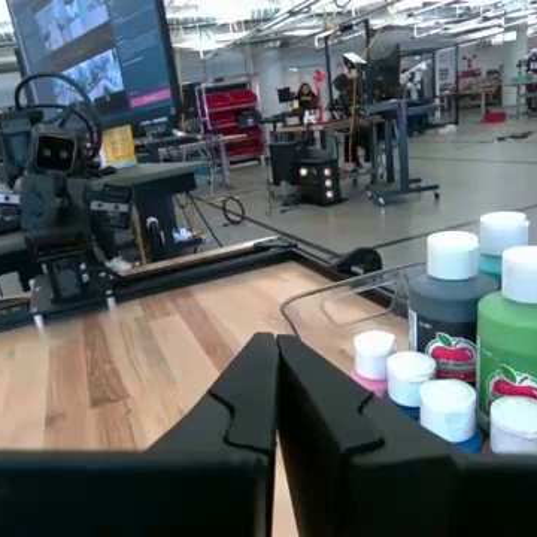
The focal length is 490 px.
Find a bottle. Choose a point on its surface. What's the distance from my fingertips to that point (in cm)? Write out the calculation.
Where the fingertips would meet: at (277, 354), depth ~ 10.9 cm
Bottle: at (530, 315), depth ~ 22.6 cm
Ahead = object depth - fingertip depth = 22.6 - 10.9 = 11.7 cm
Right of the fingertips ~ 13.0 cm
Down from the fingertips ~ 0.2 cm
Distance = sqrt(ahead**2 + right**2 + down**2) = sqrt(11.7**2 + 13.0**2 + 0.2**2) = 17.5 cm
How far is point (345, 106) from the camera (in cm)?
489.6
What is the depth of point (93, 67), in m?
1.135
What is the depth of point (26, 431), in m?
0.451
